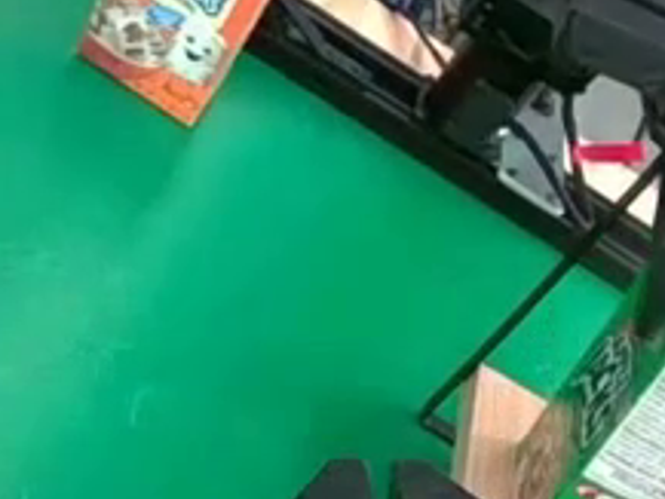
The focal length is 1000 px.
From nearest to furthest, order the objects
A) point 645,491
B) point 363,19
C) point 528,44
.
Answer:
point 645,491 → point 528,44 → point 363,19

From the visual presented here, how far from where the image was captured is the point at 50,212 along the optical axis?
17.47 inches

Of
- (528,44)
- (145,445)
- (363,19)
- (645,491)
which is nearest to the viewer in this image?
(645,491)

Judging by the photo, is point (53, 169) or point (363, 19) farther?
point (363, 19)

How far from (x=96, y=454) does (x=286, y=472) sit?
82mm

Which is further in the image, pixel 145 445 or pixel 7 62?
pixel 7 62

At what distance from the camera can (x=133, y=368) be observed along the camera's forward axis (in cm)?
40.3

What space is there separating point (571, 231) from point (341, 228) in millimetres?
183

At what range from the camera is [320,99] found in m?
0.64

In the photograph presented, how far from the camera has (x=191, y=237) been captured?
48.2 centimetres

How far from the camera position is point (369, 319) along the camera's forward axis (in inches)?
19.96

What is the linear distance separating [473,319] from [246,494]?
21.0cm

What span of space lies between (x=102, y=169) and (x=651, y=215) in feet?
1.38

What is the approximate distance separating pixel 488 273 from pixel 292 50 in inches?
7.24

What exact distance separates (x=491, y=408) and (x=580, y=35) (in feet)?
0.63

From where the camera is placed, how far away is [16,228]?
0.43 m

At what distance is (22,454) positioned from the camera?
1.140ft

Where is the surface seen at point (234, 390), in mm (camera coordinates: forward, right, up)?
(424, -42, -61)

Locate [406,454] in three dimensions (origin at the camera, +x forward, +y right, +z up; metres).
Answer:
(0.451, 0.033, -0.094)

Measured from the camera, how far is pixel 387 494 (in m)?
0.41

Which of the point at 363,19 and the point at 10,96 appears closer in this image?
the point at 10,96

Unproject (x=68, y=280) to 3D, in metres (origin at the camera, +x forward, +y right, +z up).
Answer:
(0.420, -0.111, -0.013)

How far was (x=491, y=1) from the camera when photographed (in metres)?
0.61
